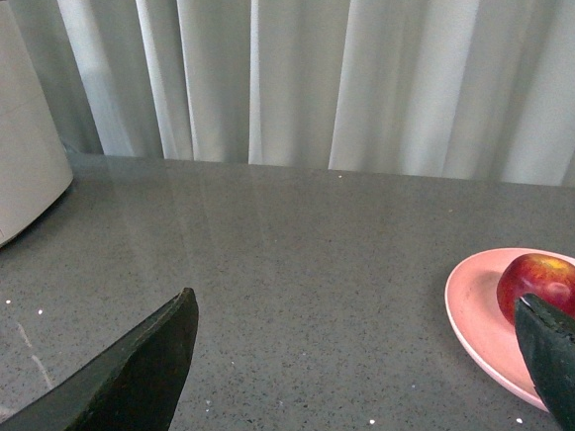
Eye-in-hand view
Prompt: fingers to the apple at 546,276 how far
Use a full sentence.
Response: The apple at 546,276 lies roughly 35.1 centimeters from the fingertips.

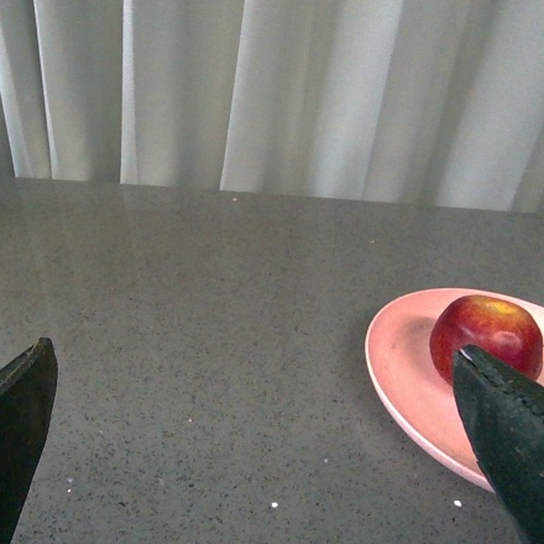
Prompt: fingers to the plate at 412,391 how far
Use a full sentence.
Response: The plate at 412,391 lies roughly 35.5 centimeters from the fingertips.

